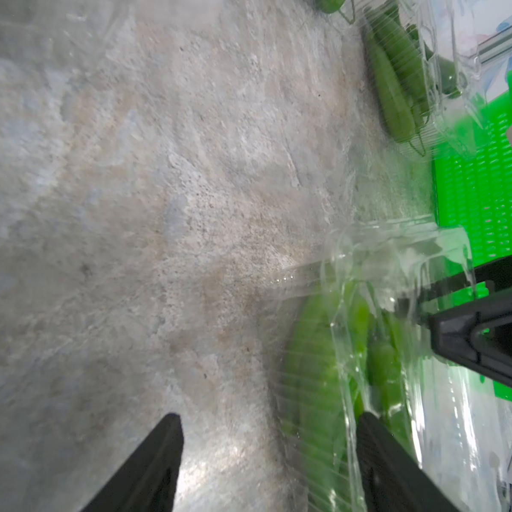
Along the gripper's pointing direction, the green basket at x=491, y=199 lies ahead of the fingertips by 24.3 cm.
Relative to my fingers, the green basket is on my right.
